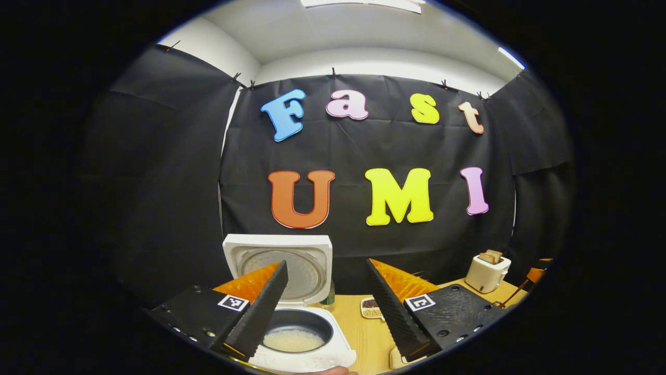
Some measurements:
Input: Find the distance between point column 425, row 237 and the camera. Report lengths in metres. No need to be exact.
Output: Roughly 0.65 m.
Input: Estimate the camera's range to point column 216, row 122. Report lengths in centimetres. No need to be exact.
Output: Roughly 65 cm.
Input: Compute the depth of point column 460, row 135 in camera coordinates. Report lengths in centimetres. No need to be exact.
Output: Roughly 68 cm.
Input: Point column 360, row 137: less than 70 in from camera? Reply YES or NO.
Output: YES.
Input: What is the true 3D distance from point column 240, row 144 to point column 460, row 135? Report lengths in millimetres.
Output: Roughly 1208 mm.
